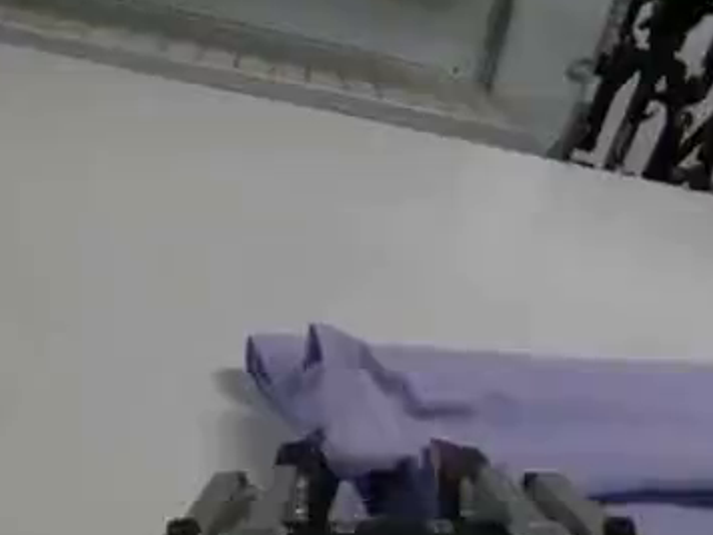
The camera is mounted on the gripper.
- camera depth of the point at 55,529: 0.23 m.
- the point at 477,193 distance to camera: 0.63 m.
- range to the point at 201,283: 0.39 m.
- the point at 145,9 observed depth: 1.24 m.
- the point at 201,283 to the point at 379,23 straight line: 1.08 m.
